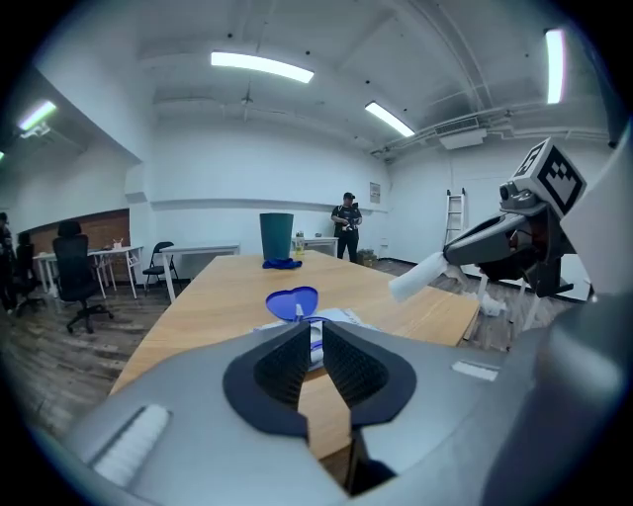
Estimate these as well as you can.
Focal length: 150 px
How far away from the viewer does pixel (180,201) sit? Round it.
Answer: 2.0 meters
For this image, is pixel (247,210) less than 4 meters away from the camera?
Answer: Yes
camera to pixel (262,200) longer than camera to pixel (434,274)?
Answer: Yes
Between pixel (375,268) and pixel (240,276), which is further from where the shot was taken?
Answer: Pixel (375,268)
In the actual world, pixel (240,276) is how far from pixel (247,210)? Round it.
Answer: 2.3 meters
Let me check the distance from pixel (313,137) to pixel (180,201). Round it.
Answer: 2.9 meters
